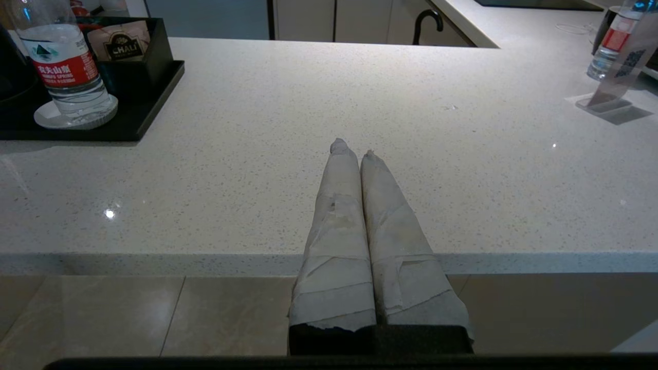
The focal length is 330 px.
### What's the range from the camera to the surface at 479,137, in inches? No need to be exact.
I'd say 20 inches.

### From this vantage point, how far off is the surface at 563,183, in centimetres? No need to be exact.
It's roughly 43 centimetres from the lens.

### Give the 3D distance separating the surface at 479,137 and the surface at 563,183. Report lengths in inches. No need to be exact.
5 inches or so.

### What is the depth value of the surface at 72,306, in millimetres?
About 1162 millimetres from the camera.

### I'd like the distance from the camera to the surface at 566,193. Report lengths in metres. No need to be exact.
0.42 metres, roughly.

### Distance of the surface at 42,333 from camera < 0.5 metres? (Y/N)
N

